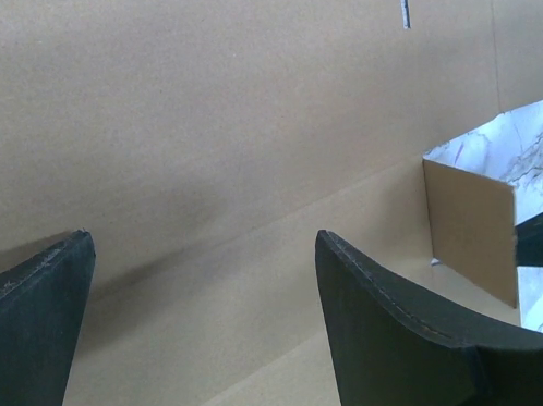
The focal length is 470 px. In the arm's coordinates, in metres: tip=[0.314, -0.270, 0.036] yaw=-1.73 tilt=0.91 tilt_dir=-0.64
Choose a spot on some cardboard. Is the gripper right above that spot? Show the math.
Cardboard: pixel (154, 81)
Where the gripper would land: (171, 229)
Offset right in the picture ≈ -0.006 m
Offset up in the picture ≈ 0.052 m
Picture right, in the arm's axes = (cos(yaw), sin(yaw)) = (cos(-1.73), sin(-1.73)) = (-0.159, -0.987)
Picture up, in the arm's axes = (-sin(yaw), cos(yaw)) = (0.987, -0.159)
Move = offset right * picture right + offset up * picture up = -0.006 * (-0.159, -0.987) + 0.052 * (0.987, -0.159) = (0.052, -0.002) m
Goal = tip + move = (0.314, -0.270) + (0.052, -0.002) = (0.366, -0.272) m
Length of the move = sqrt(0.052^2 + (-0.002)^2) = 0.052 m
Lined up (within 0.02 m)? 0.052 >= 0.02, so no
